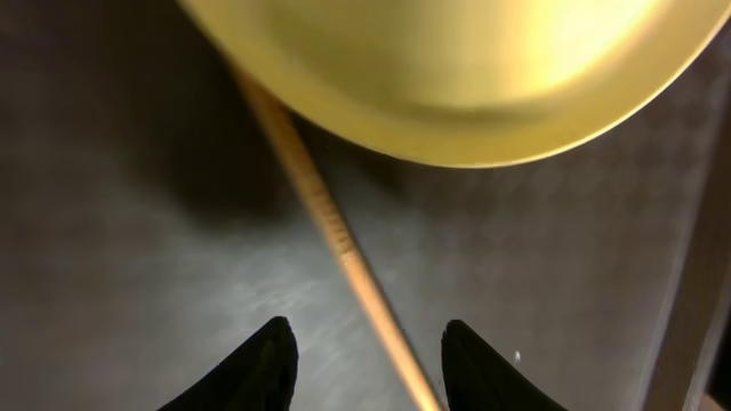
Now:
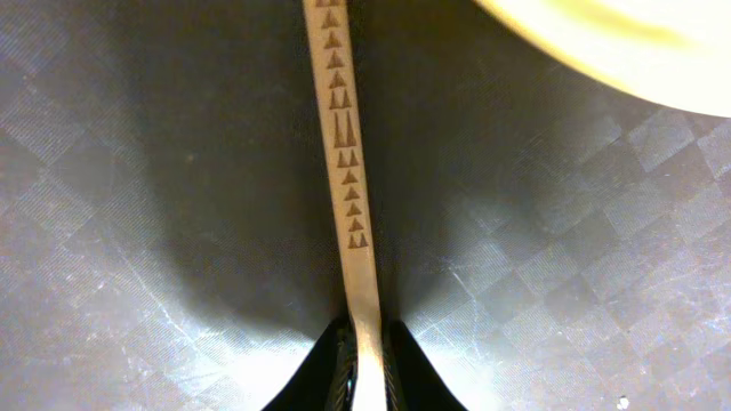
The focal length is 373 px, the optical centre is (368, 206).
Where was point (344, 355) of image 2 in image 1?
on the gripper
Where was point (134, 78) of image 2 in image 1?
[167, 168]
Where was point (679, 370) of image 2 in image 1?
[551, 329]
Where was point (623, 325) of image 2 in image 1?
[508, 302]
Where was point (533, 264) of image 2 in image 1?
[440, 265]
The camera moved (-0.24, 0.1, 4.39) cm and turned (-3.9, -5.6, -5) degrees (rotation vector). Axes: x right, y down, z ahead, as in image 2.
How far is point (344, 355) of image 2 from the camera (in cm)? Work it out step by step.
Match in image 1: it moves with the camera, so can't triangulate
Depth by eye ≈ 7.9 cm
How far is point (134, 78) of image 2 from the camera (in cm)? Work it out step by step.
Match in image 1: (167, 168)
Lens distortion: small
With the camera's turn undone = (167, 168) rotated by (3.9, 5.6, 5) degrees = (215, 129)
Shift in x = 215 - 134 = 81 px
Pixels from centre = 215 - 368 = -153 px
Depth = (focal length × move right - pixels from centre × move ahead) / shift = (373 × (-0.24) - (-153) × 4.39) / 81 = (-89.52 - (-671.67)) / 81 = 582.15 / 81 = 7.2 cm
